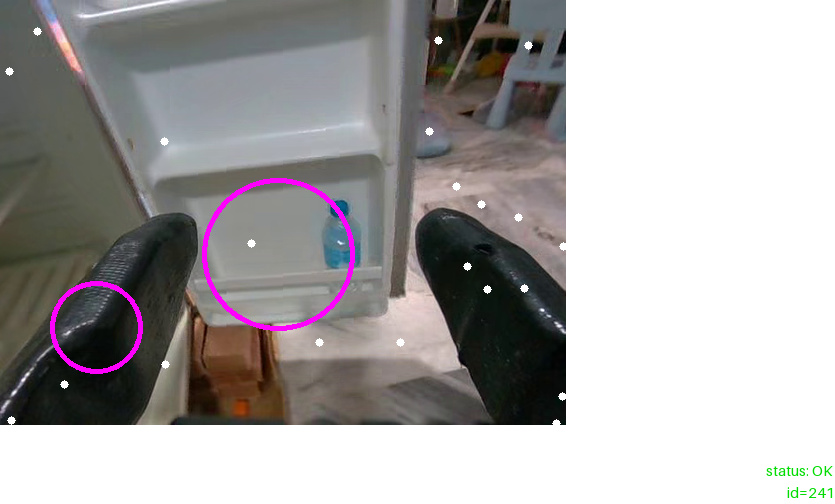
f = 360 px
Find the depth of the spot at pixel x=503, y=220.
124.7 cm

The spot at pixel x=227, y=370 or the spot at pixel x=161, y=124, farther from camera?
the spot at pixel x=227, y=370

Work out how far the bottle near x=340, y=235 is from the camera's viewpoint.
55.7 cm

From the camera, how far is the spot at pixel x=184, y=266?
9.3 cm

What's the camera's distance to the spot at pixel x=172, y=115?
49.0 cm

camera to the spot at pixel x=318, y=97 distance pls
46.8 cm

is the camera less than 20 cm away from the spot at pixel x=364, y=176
no

